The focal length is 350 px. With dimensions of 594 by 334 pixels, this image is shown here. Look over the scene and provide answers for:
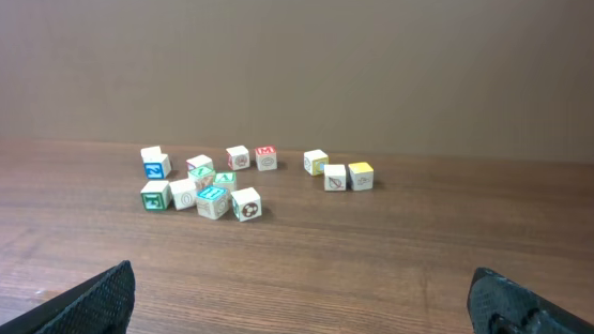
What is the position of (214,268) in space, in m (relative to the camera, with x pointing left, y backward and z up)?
(0.088, -0.376, -0.108)

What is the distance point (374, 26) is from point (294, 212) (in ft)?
1.033

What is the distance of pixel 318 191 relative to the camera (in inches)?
20.20

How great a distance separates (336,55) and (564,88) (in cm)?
36.1

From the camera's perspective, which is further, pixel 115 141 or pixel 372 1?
pixel 115 141

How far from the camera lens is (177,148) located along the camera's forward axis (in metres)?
0.671

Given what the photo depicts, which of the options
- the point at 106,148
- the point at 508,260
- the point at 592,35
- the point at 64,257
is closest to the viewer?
the point at 508,260

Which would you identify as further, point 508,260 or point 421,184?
point 421,184

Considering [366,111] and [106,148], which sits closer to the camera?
[366,111]

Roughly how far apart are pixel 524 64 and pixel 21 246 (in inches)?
28.89

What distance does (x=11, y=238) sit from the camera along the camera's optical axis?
43.2 cm

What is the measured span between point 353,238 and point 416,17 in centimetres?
35.0

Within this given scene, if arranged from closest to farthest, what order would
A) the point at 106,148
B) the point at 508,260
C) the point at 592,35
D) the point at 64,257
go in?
1. the point at 508,260
2. the point at 64,257
3. the point at 592,35
4. the point at 106,148

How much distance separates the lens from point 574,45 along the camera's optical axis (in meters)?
0.502

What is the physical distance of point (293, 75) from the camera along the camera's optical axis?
1.937ft

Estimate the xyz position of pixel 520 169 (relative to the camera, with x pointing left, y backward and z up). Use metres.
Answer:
(-0.364, -0.555, -0.004)

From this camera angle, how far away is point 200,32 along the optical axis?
22.97 inches

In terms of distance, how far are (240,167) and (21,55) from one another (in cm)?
48.8

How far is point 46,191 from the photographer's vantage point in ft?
1.762

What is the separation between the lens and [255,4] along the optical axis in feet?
1.804

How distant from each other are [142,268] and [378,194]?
1.035ft

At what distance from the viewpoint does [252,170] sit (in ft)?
1.890

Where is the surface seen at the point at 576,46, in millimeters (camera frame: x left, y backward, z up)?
(-417, -502, 180)
